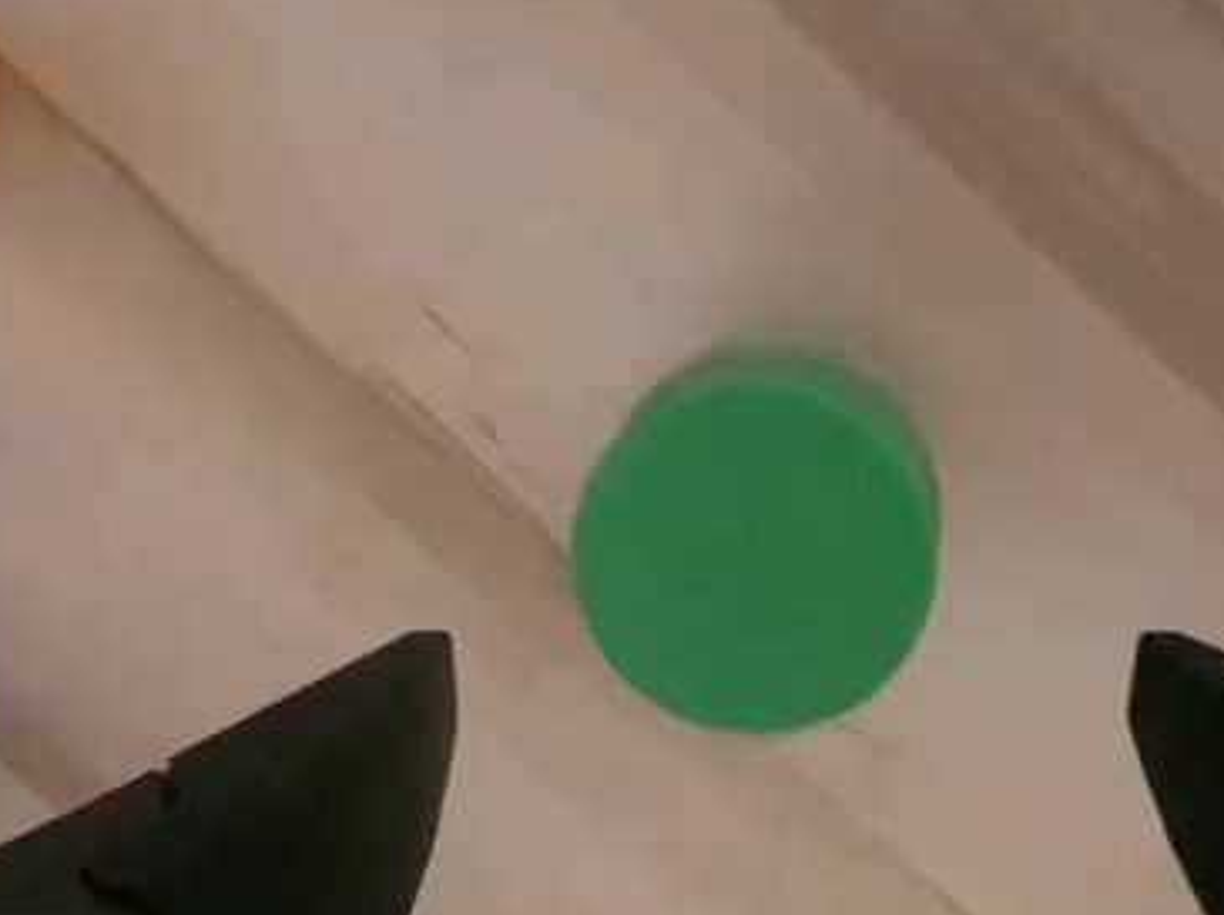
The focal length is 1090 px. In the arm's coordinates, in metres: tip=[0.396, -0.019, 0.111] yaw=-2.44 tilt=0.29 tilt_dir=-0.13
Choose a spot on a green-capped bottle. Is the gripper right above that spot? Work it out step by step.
Green-capped bottle: pixel (756, 541)
Spot straight below the gripper: (828, 618)
Gap right in the image ≈ -0.009 m
Gap up in the image ≈ 0.009 m
Image right, in the arm's axes = (cos(yaw), sin(yaw)) = (cos(-2.44), sin(-2.44)) = (-0.764, -0.645)
Image up, in the arm's axes = (-sin(yaw), cos(yaw)) = (0.645, -0.764)
Move = gap right × image right + gap up × image up = -0.009 × (-0.764, -0.645) + 0.009 × (0.645, -0.764) = (0.013, -0.001) m
Target = tip + move = (0.396, -0.019) + (0.013, -0.001) = (0.409, -0.020) m
Distance to move = √(0.013² + (-0.001)²) = 0.013 m
Lined up (within 0.02 m)? 0.013 < 0.02, so yes
